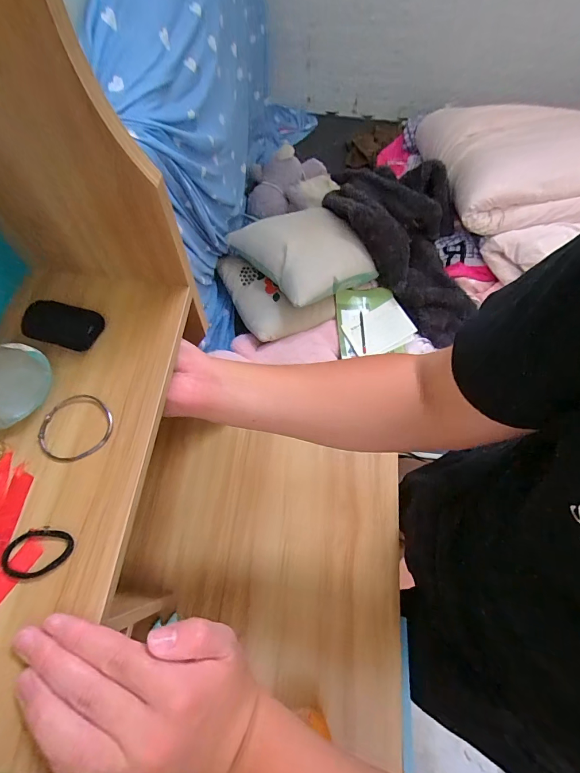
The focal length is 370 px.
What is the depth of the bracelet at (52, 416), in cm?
31.1
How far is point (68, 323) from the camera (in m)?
0.33
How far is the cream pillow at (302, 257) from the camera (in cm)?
109.5
